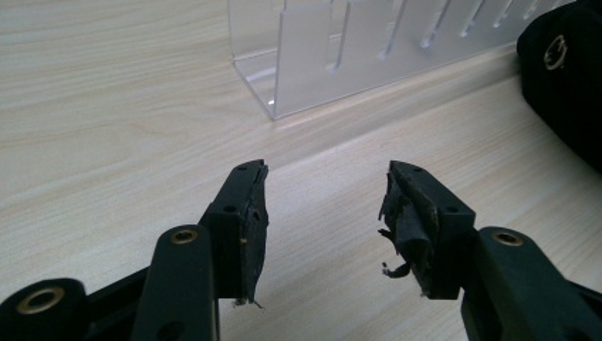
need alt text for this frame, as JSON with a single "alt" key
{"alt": "Open black gripper with worn, tattered finger pads over a light wood-grain surface, with a clear slotted plastic piece and a black object behind it"}

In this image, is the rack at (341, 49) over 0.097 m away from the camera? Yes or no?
Yes.

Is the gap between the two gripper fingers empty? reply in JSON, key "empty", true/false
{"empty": true}

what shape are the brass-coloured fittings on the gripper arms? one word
Round

